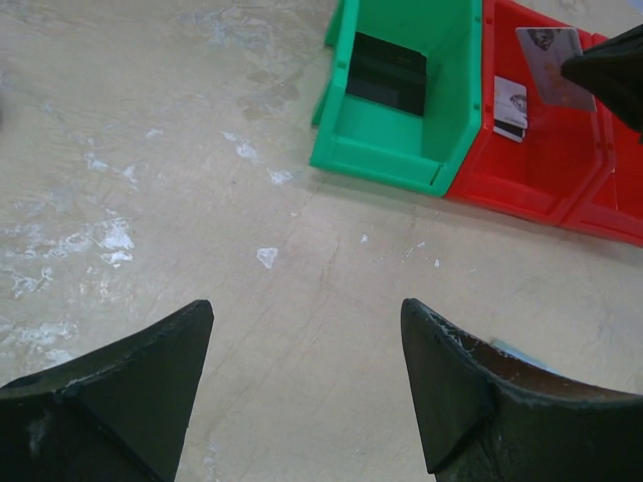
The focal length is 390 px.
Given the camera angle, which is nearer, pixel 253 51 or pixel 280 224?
pixel 280 224

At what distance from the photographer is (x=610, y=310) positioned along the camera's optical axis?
1.285 feet

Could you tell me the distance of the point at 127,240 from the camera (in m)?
0.283

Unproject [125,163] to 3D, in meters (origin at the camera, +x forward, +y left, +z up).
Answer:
(0.296, 0.154, 0.062)

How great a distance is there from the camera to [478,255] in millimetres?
364

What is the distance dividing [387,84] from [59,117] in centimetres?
28.0

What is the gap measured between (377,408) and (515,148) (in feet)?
0.970

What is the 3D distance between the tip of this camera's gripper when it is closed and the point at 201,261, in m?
0.170

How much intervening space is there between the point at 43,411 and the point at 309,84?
34.7cm

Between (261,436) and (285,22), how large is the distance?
1.182ft

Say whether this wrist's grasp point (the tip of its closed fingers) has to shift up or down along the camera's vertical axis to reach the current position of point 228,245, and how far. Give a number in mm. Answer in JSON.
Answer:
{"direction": "up", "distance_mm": 24}

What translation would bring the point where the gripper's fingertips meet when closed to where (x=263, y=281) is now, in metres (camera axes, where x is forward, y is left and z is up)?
(0.155, 0.040, -0.004)

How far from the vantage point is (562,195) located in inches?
13.74

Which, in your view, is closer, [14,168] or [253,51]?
[14,168]

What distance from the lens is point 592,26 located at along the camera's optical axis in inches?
19.64

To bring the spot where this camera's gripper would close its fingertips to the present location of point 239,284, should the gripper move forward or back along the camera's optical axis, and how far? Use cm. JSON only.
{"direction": "forward", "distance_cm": 15.0}

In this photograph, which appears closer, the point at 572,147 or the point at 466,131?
the point at 466,131

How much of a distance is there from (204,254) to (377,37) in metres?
0.273

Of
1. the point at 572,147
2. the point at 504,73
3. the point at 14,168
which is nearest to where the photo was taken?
the point at 14,168

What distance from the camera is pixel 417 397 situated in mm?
124

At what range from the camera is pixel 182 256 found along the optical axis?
0.291m

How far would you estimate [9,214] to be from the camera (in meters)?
0.267

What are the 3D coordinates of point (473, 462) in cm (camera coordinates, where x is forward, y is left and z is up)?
(7.9, -3.0, -4.5)

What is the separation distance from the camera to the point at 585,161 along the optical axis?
33.6 cm

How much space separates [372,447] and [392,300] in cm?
11.4

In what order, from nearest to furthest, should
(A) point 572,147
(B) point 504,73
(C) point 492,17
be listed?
(C) point 492,17 < (A) point 572,147 < (B) point 504,73

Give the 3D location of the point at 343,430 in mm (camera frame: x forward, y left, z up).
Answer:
(293, -12, -140)
